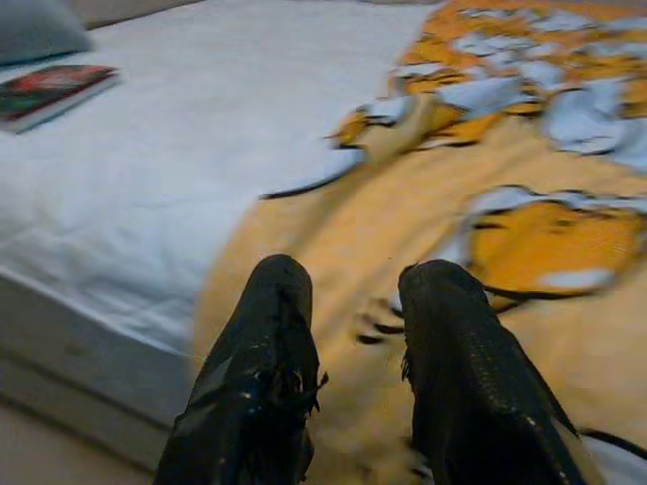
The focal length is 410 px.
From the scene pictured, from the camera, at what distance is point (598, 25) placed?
92.3 centimetres

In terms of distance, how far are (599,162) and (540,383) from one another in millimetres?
470

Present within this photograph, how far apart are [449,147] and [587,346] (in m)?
0.233

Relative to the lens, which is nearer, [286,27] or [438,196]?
[438,196]

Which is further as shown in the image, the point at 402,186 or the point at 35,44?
the point at 35,44

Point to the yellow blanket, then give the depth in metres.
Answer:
[484, 253], 0.323 metres

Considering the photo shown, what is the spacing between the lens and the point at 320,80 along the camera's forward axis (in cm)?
66.3

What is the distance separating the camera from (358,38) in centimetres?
84.7

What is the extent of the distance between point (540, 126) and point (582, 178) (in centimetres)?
10.3

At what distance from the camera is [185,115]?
559mm

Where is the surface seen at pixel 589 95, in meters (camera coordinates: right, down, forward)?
(0.358, -0.192, 0.542)

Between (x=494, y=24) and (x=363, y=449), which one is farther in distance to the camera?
(x=494, y=24)

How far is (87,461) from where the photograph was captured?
2.647ft

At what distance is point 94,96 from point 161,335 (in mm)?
421

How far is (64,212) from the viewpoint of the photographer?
43.6 cm

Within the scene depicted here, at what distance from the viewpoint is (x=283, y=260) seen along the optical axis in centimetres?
9.6

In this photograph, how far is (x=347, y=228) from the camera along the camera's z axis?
36.2 centimetres

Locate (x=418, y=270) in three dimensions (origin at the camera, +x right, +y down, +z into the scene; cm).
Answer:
(2.3, 0.7, 9.9)
